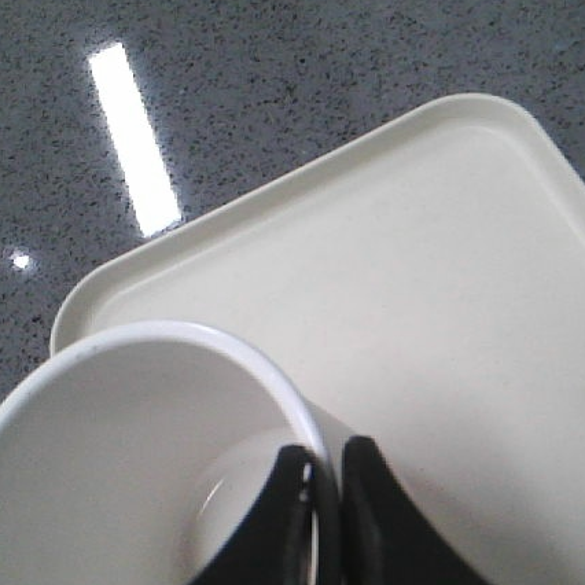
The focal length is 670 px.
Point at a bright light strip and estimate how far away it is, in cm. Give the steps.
Position in the image: (136, 133)
Edges: (113, 145), (152, 132)
Span in the image = √((152 − 113)² + (145 − 132)²) = 41 px
Real span ≈ 2.1 cm
Distance = focal length × real span / span in the image = 670 × 2.1 / 41 = 34.3 cm
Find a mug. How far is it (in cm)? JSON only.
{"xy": [95, 477], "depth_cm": 16.5}
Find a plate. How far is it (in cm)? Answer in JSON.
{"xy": [506, 341], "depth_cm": 25.0}
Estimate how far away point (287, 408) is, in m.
0.12
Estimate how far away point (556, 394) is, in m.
0.24
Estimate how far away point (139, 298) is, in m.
0.30
